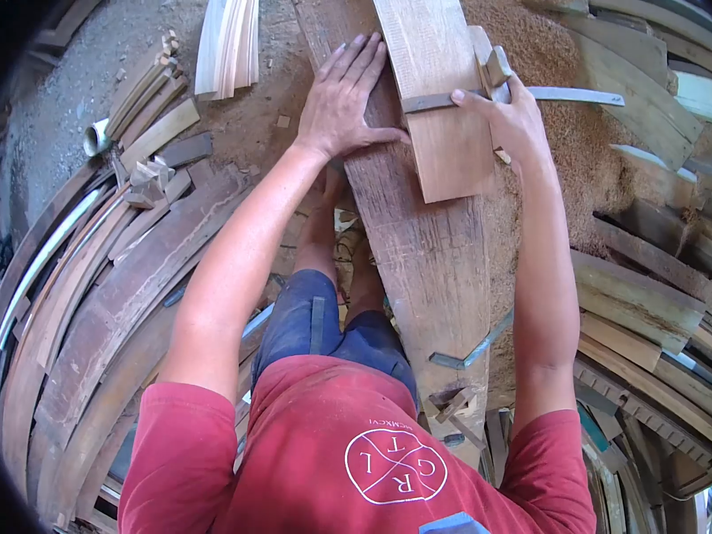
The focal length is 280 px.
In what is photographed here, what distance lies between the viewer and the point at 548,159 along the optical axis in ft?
0.741

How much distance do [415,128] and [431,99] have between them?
0.046 meters

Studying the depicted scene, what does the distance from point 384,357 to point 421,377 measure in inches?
5.10

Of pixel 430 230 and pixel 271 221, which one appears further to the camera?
pixel 430 230

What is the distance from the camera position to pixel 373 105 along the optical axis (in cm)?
34.1

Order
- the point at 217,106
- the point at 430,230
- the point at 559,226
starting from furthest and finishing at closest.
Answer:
the point at 217,106
the point at 430,230
the point at 559,226

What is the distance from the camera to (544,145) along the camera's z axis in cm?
22.6

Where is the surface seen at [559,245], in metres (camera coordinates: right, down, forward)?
(0.221, -0.026, 0.240)

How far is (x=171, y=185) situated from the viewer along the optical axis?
1.026m

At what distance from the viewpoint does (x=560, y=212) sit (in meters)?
0.235

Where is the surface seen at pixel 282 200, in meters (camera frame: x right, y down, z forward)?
(-0.086, -0.078, 0.309)

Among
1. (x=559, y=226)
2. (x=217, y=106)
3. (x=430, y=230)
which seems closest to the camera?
(x=559, y=226)

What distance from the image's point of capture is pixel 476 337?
563mm

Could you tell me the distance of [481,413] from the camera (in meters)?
0.752

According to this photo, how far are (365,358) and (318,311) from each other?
0.140 m

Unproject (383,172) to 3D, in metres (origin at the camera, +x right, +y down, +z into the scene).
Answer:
(0.040, -0.143, 0.394)

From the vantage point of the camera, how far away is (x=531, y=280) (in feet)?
0.876

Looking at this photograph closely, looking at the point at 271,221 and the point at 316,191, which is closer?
the point at 271,221

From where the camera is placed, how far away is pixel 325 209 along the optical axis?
2.955 feet

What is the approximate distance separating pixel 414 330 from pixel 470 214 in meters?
0.269

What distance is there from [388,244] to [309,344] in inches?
9.71

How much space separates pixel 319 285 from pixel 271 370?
0.726ft

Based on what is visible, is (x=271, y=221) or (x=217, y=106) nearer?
(x=271, y=221)
